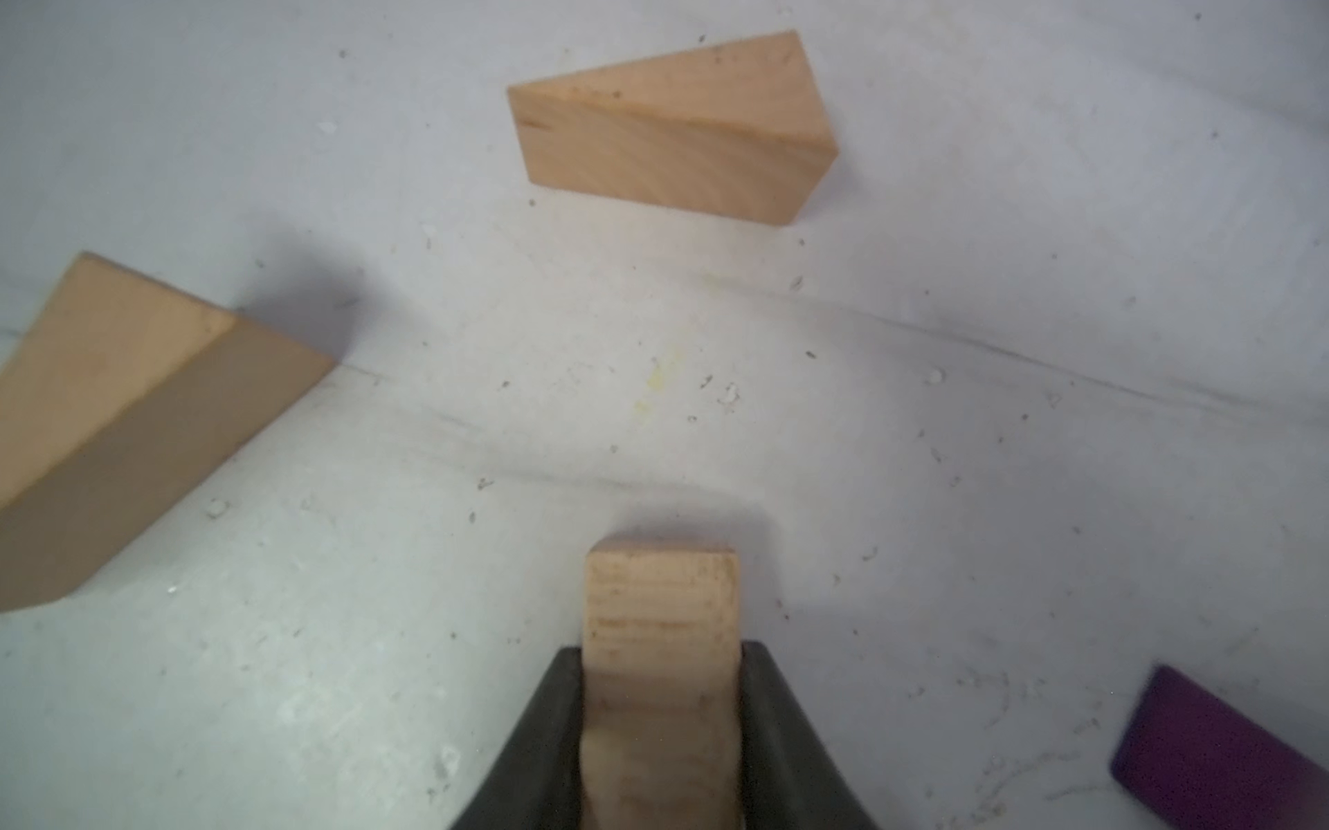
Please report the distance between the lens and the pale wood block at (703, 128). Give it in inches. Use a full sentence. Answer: From where the picture was taken, the pale wood block at (703, 128) is about 3.7 in away.
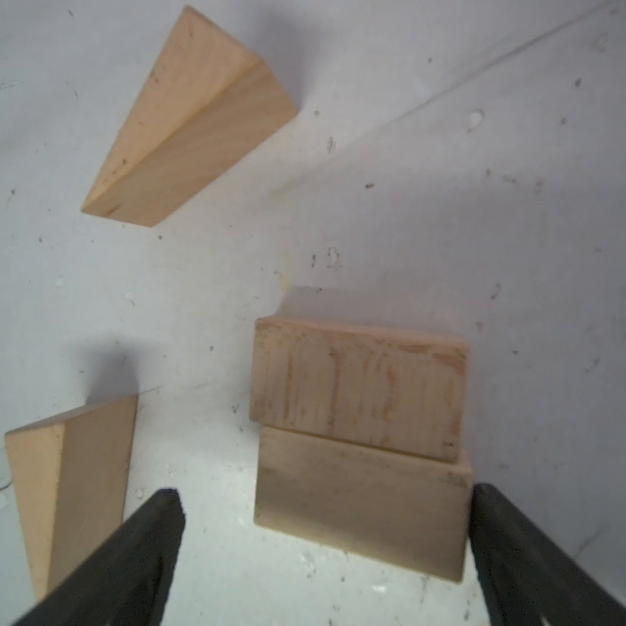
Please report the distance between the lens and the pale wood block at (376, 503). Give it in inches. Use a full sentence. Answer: From where the picture was taken, the pale wood block at (376, 503) is about 3.8 in away.
